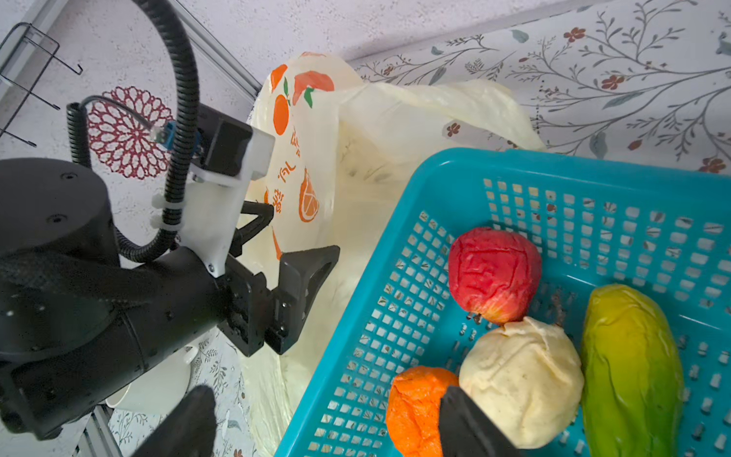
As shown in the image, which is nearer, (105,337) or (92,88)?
(105,337)

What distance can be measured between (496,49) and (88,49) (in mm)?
679

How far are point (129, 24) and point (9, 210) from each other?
0.68 m

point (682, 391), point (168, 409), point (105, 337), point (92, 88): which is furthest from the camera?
point (92, 88)

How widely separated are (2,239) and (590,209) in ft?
0.97

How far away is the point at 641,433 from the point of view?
0.20m

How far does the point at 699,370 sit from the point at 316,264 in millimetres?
251

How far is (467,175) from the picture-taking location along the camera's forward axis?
10.53 inches

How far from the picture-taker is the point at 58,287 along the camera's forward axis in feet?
0.36

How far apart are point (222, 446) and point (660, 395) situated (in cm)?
44.2

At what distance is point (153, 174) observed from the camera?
0.64 m

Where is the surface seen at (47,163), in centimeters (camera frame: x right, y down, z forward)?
(-13.9, -2.6, 12.7)

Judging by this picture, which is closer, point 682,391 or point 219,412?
point 682,391

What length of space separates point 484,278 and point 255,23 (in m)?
0.61

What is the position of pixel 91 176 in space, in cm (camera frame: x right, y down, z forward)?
(-12.1, -2.1, 13.1)

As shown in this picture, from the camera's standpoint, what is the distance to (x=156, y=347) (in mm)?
177

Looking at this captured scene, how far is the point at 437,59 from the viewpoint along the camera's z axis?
0.47 metres

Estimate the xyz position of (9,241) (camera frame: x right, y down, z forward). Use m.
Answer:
(-0.122, 0.004, 0.099)

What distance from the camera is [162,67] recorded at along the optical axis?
0.63 meters

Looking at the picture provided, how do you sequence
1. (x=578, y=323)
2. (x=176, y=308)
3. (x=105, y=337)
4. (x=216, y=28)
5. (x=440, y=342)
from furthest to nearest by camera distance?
(x=216, y=28), (x=440, y=342), (x=578, y=323), (x=176, y=308), (x=105, y=337)

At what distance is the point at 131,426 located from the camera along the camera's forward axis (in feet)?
1.73

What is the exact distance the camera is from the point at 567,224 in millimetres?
250
